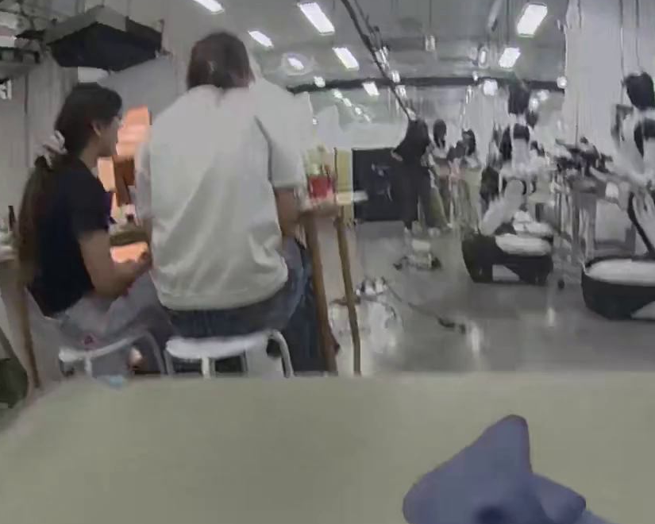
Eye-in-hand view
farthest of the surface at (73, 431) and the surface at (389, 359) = surface at (389, 359)
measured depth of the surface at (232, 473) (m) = 0.55
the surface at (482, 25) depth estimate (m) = 6.53
